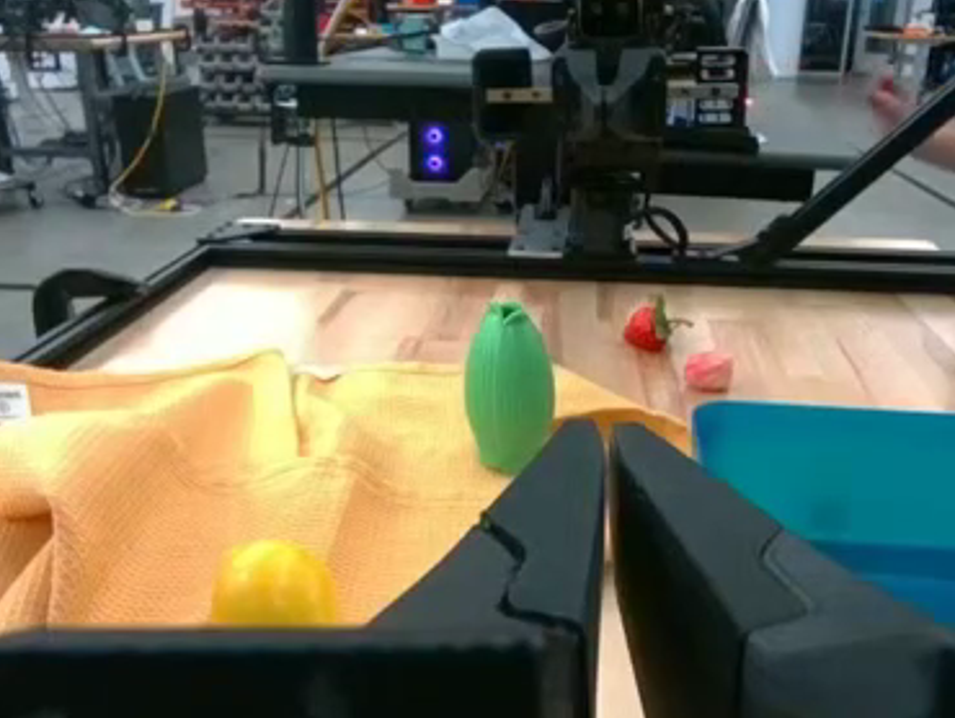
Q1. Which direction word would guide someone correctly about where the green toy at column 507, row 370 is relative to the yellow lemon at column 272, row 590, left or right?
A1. right

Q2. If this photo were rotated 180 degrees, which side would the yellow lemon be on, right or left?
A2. right

